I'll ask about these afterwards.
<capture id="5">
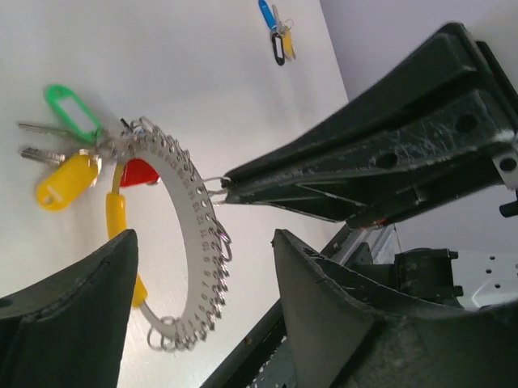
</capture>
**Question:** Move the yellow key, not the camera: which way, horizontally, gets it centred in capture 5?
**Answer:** right

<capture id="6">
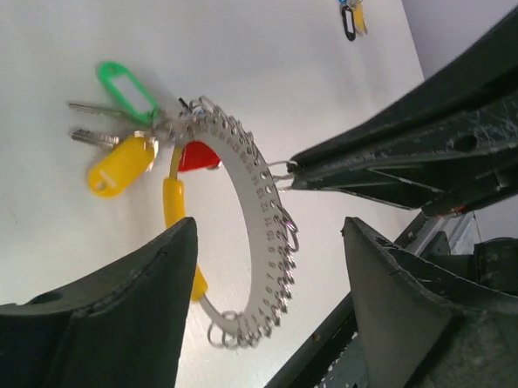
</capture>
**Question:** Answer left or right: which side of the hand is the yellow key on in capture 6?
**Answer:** left

